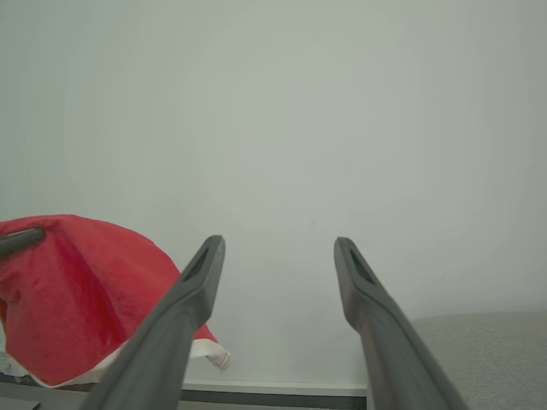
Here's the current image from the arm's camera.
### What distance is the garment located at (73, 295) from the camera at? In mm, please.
213 mm from the camera.

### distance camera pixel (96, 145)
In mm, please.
Around 660 mm.

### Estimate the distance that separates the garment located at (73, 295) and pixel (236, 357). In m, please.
It comes to 0.580 m.

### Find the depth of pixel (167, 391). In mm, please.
It's roughly 61 mm from the lens.

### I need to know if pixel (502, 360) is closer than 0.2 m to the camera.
No

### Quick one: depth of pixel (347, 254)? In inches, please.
Somewhere near 3.8 in.

